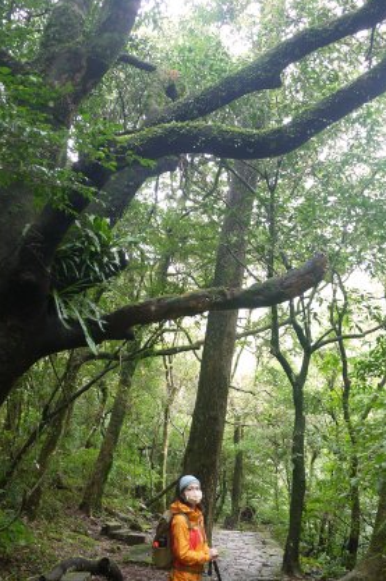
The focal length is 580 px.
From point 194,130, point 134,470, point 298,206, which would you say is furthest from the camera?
point 134,470

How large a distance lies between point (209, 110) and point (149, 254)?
451 centimetres

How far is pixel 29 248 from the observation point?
193 inches

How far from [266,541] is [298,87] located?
11345 millimetres

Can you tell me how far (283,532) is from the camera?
16948mm

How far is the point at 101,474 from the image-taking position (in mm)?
13656

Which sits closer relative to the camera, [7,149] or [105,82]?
[7,149]

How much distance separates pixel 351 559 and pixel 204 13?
10958 millimetres

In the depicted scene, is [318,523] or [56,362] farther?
[318,523]

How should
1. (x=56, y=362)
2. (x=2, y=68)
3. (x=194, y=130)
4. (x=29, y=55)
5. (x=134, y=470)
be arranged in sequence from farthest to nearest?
(x=134, y=470), (x=56, y=362), (x=29, y=55), (x=194, y=130), (x=2, y=68)

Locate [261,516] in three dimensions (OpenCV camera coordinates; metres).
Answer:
(2.75, 9.11, 23.36)

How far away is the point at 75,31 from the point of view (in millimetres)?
7046

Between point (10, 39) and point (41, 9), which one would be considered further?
point (41, 9)

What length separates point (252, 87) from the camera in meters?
6.49

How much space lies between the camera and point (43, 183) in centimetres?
433

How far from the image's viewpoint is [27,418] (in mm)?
10502

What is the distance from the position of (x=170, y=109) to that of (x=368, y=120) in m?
4.34

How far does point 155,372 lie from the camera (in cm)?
1838

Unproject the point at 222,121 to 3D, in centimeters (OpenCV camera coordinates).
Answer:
(48, -280, 983)

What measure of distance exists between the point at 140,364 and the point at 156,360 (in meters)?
3.06

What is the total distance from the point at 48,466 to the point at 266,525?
636 inches

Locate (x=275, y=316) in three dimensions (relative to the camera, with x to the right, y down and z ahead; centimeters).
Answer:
(136, 44, 974)

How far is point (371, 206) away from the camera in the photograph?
8.88 metres
